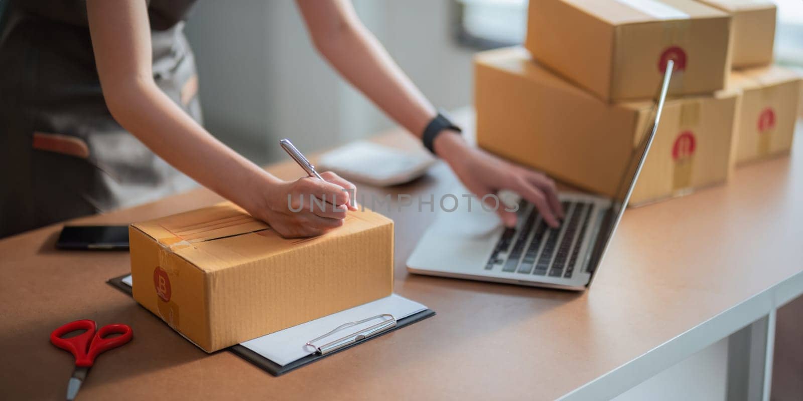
Input: the depth at the clipboard in centimetres?
Output: Approx. 107 cm.
Input: What distance separates the laptop keyboard from the camera in centimetres?
Output: Approx. 130 cm.
Input: Looking at this photo, would you say the cardboard box near [597, 130] is nearer to the camera than the box on desk near [255, 271]? Yes or no?
Output: No.
Input: How far from the camera would you say the laptop is in centimetres?
Output: Approx. 132 cm.
Input: Which is the closer of the two, the spot at [222, 308] or the spot at [527, 250]?
Output: The spot at [222, 308].
Input: Does the spot at [219, 175] or the spot at [13, 143] sit farther from the camera?
Output: The spot at [13, 143].
Input: For the log: distance between the laptop keyboard near [543, 243] and the box on desk near [255, 271] in centimetres?
Output: Approx. 37 cm.
Input: I need the actual distance from the clipboard near [320, 349] to the laptop near [532, 234], not the on-screen one. I need it in centimetres.
Output: Approx. 35 cm.
